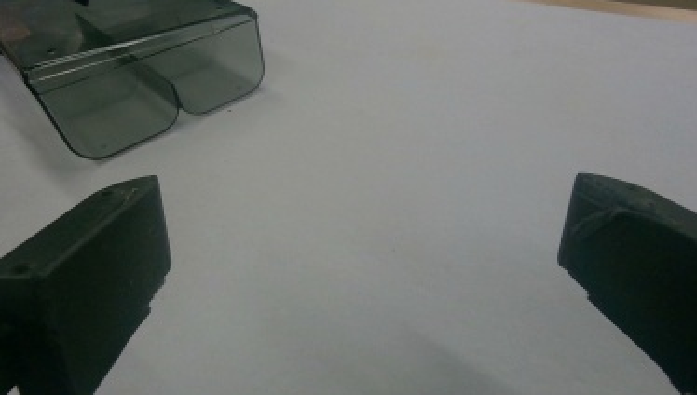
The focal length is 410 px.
The additional distance from the camera to the box at [127, 34], beyond the point at [610, 235], is 12.7 cm.
The distance from the box at [127, 34] to the point at [610, 235] is 22.6 cm.
As the crow flies, the point at [233, 40] to the point at [563, 122] is 18.9 cm.
The point at [84, 179] and the point at [194, 187] sit about 6.0 cm from each other.
